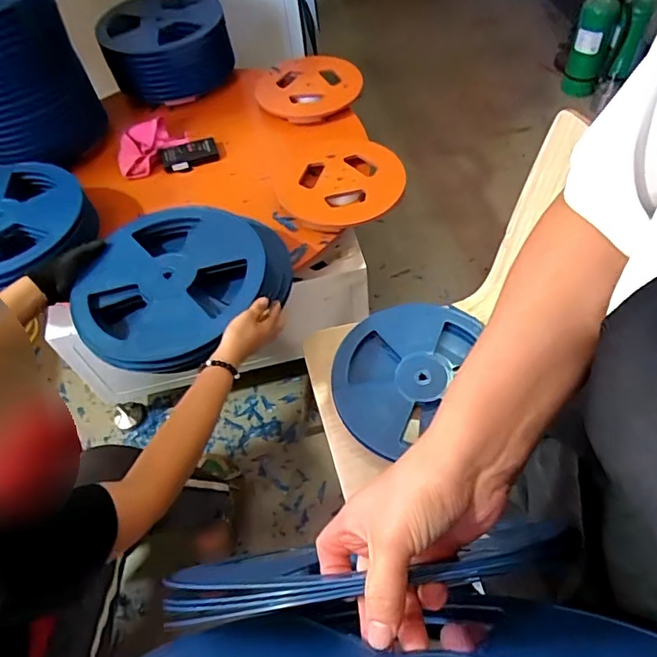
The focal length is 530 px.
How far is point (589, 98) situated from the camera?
1.75 meters

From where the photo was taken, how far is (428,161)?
1.63 metres

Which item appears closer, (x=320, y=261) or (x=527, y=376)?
(x=527, y=376)

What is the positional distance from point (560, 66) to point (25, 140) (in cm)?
175.5

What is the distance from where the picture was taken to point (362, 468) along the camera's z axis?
2.869 feet

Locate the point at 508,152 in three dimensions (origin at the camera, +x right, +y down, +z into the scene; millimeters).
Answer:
(576, -564, 1690)

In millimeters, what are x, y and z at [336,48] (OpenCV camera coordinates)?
(31, -1043, 1966)

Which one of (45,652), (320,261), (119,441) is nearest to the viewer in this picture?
(45,652)

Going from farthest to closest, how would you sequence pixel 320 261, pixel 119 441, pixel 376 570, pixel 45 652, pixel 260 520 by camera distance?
1. pixel 119 441
2. pixel 260 520
3. pixel 320 261
4. pixel 45 652
5. pixel 376 570

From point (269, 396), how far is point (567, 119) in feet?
3.11

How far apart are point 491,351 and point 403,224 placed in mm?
1341

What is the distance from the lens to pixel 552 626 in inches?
13.25

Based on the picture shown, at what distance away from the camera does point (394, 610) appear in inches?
11.21

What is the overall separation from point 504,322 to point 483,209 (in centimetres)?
145.4

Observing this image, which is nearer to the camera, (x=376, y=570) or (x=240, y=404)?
(x=376, y=570)

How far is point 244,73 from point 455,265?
77.2cm

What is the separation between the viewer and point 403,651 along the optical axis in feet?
0.97

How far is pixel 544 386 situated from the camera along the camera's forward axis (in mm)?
310

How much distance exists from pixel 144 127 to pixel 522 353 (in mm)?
1155

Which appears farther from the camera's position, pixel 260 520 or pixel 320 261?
pixel 260 520

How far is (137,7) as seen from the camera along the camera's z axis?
1.29m

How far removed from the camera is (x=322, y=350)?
1007 mm

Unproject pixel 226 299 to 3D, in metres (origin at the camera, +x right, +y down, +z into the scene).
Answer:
(-0.172, -0.049, 0.896)
